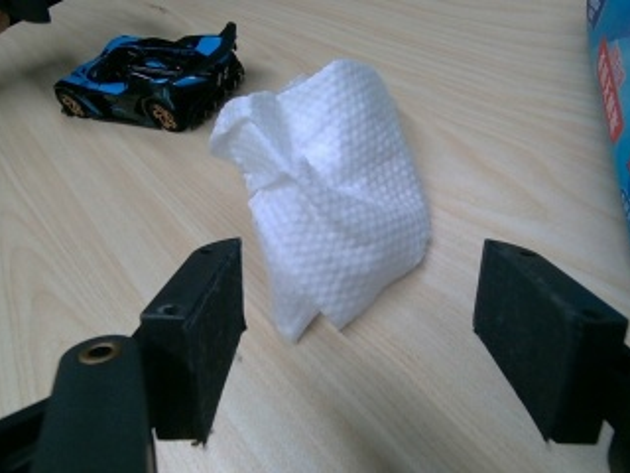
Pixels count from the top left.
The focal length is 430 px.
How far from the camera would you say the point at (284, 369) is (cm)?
14.5 cm
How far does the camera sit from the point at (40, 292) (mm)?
197 mm
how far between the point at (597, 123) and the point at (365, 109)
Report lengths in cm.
10.4 cm
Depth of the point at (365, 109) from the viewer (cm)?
16.6 cm
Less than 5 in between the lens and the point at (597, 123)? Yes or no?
no
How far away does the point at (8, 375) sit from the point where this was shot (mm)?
170 mm
